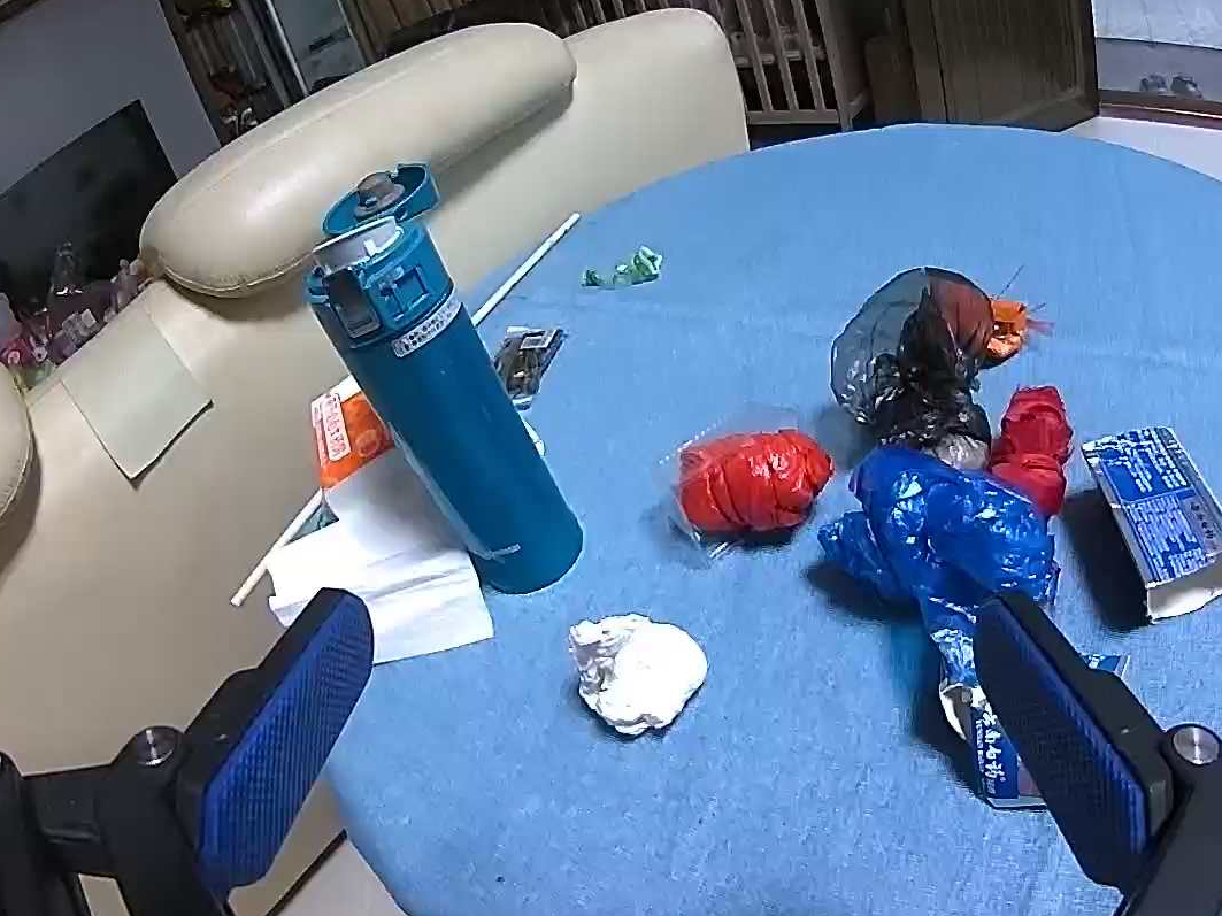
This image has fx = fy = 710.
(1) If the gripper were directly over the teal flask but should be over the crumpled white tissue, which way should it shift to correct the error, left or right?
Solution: Right
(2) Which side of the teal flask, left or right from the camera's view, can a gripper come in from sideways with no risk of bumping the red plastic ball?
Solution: Left
